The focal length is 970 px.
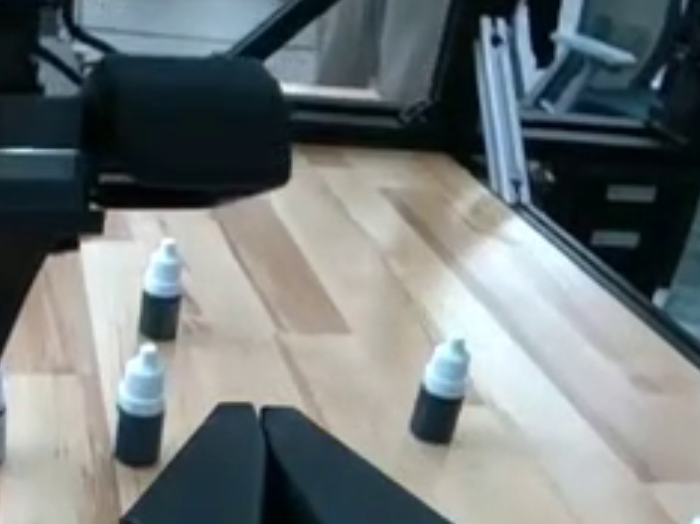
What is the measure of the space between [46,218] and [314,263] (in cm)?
39.0

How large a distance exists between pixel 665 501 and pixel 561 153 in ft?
1.55

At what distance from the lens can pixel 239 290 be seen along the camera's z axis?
0.52m

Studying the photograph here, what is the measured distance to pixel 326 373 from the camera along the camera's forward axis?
18.06 inches

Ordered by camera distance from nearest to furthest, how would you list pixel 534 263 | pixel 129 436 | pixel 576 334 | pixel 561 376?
pixel 129 436 → pixel 561 376 → pixel 576 334 → pixel 534 263

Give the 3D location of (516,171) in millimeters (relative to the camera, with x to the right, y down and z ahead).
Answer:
(117, -66, 737)

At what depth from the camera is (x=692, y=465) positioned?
0.45 m

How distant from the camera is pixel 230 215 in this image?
608 mm

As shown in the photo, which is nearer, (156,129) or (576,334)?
(156,129)

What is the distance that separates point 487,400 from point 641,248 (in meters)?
0.49

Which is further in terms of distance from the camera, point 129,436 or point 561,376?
point 561,376

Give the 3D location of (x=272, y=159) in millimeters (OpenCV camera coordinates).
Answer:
(-16, -20, 191)

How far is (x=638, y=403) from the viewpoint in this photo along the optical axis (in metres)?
0.49

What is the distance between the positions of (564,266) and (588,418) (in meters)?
0.18

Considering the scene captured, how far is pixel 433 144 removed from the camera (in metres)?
0.80

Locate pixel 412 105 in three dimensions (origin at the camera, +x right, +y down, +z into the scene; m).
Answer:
(0.046, -0.127, 0.809)

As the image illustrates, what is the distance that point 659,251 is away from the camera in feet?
3.03

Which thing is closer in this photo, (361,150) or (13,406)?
(13,406)

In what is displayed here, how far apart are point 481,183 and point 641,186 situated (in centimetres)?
20.0

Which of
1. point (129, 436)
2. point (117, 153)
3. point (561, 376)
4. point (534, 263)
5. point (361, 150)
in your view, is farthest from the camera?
point (361, 150)

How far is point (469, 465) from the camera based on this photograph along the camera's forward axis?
0.41m

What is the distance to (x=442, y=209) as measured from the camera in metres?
0.69

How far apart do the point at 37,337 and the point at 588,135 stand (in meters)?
0.56
